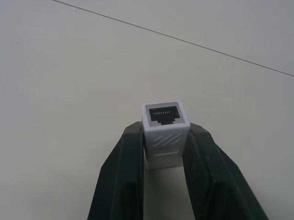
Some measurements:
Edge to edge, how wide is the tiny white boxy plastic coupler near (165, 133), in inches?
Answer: 0.8 in.
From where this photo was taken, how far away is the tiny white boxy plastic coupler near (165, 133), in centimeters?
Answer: 8.1 cm.
